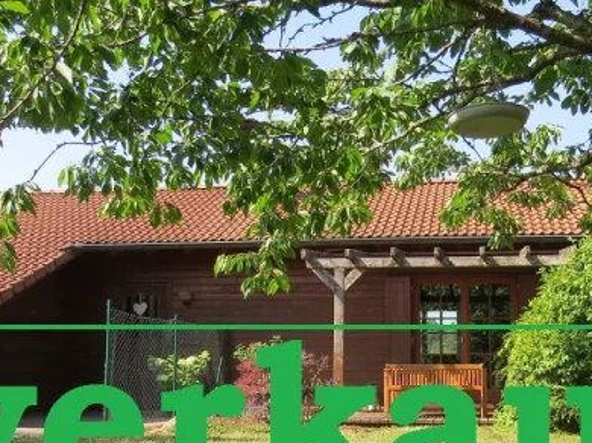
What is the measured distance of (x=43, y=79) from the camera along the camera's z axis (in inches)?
130

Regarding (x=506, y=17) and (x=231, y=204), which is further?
(x=231, y=204)

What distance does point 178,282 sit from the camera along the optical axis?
1488 centimetres

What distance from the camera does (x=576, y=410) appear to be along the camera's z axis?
359 inches

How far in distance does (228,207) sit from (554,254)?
24.0ft

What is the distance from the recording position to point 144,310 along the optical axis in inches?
582

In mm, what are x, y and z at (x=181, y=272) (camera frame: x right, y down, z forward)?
(-2159, 1004, 14913)

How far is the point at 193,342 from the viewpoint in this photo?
564 inches

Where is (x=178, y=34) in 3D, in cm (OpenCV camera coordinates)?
(-56, -91, 399)

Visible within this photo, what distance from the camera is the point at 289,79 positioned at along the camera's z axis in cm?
416

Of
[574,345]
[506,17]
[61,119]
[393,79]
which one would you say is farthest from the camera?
[574,345]

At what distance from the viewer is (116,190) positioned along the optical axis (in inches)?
214

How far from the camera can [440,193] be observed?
15.7 meters

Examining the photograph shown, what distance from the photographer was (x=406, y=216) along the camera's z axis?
47.3ft

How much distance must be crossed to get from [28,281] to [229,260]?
8.12 meters

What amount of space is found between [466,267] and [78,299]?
26.0 ft

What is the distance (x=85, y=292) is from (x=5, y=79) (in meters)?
12.8

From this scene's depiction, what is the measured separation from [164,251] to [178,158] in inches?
420

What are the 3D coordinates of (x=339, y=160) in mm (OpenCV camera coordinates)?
(306, -412, 5288)

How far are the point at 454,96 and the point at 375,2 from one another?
4.55 ft

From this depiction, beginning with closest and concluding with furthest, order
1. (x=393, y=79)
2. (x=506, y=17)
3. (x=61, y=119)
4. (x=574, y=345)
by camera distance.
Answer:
(x=61, y=119) → (x=506, y=17) → (x=393, y=79) → (x=574, y=345)

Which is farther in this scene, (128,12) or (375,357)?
(375,357)
